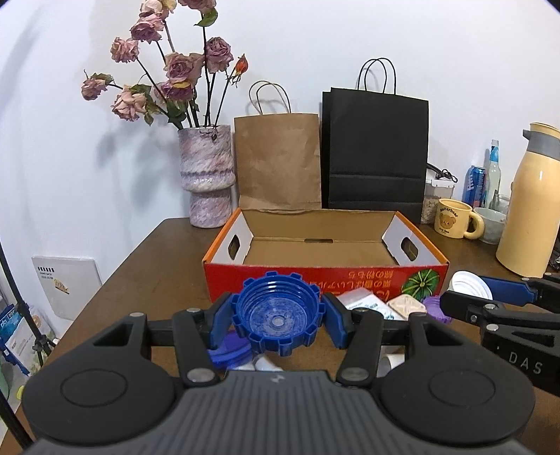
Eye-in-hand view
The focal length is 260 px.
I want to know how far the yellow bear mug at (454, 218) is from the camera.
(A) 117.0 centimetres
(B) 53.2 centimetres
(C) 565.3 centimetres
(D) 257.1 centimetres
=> B
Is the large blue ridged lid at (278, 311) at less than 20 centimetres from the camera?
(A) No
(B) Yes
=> B
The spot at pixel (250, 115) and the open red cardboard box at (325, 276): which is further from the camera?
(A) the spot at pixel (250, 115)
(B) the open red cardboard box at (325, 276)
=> A
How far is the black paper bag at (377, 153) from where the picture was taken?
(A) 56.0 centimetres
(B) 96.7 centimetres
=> A
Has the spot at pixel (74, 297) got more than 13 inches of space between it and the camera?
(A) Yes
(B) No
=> A
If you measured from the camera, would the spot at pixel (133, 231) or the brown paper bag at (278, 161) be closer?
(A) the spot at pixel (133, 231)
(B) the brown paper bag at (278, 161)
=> B
